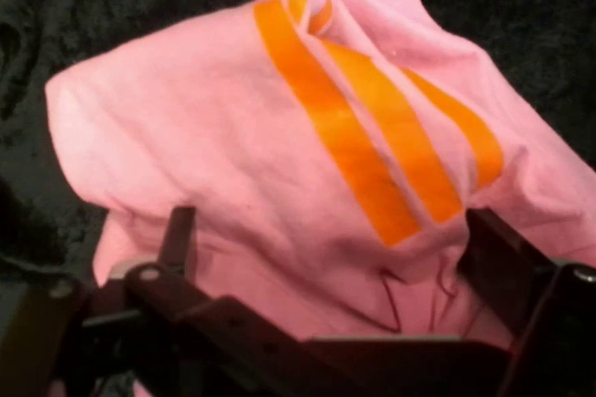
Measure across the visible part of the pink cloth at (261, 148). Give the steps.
True span ≈ 17.1 cm
Edges: (53, 141), (581, 160)
Span in the image = √((581 - 53)² + (160 - 141)²) = 528 px
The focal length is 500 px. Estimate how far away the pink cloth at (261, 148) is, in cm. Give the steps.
Distance from the camera = focal length · true span / span in the image = 500 · 17.1 / 528 = 16.2 cm
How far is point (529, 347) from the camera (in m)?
0.085
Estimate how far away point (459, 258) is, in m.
0.154
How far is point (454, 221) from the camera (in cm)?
13.9
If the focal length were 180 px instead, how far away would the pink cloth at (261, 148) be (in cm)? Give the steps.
Distance from the camera = focal length · true span / span in the image = 180 · 17.1 / 528 = 5.8 cm
